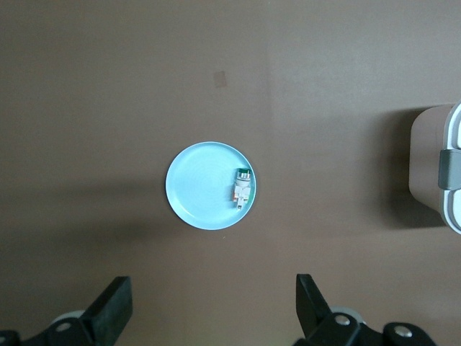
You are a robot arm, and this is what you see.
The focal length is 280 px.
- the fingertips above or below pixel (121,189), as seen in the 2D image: below
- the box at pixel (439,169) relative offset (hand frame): right 13.4 in, then up 1.9 in, then forward 11.1 in
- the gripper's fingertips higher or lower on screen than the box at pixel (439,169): lower
